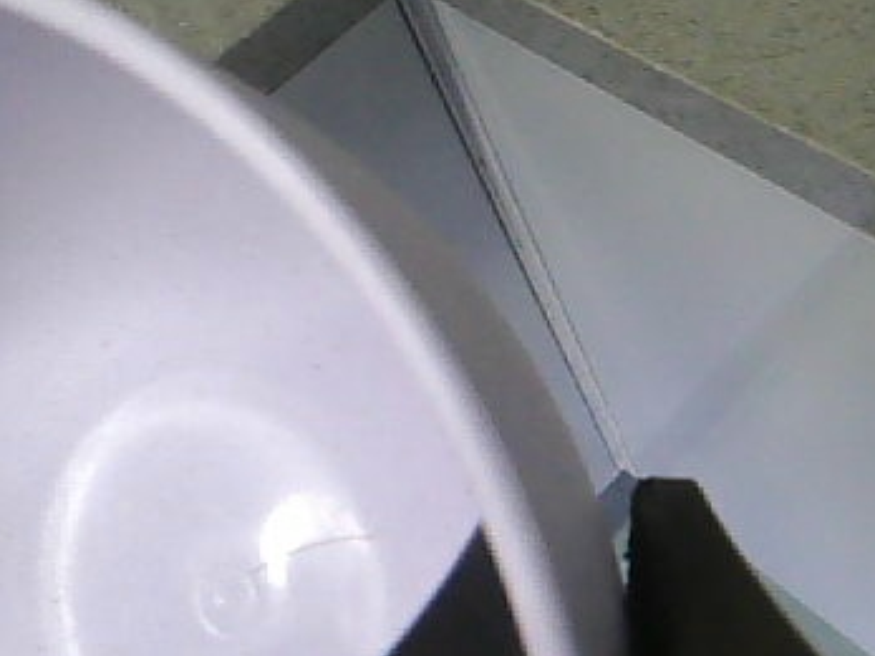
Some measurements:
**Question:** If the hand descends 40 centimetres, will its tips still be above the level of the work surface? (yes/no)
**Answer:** no

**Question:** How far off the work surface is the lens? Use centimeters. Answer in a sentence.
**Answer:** The lens's height over the work surface is 39.0 centimetres.

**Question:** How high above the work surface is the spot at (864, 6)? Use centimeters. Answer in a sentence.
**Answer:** The spot at (864, 6) is 0.0 centimetres above the work surface.

